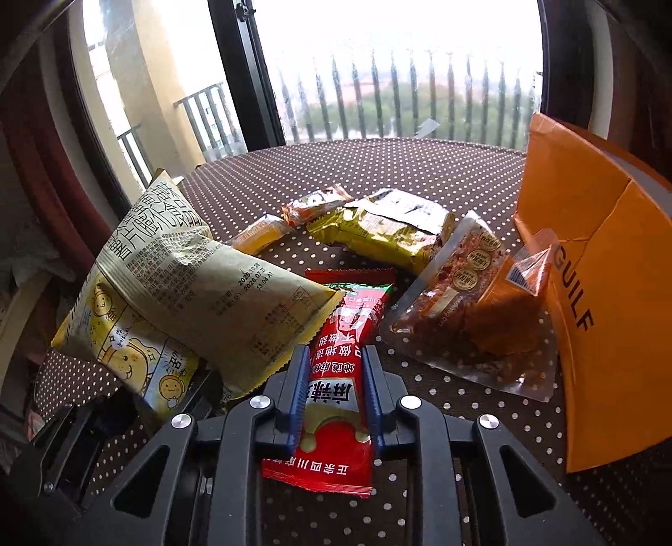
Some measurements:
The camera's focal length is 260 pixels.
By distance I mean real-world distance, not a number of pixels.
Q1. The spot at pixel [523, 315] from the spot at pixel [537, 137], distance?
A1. 12.7 cm

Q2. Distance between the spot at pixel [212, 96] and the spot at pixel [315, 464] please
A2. 233.6 cm

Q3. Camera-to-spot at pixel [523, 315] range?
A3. 12.0 cm

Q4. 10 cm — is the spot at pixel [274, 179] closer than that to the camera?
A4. No

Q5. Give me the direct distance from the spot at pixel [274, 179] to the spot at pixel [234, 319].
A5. 26.6 cm

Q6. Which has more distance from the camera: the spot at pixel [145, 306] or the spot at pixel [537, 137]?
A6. The spot at pixel [537, 137]

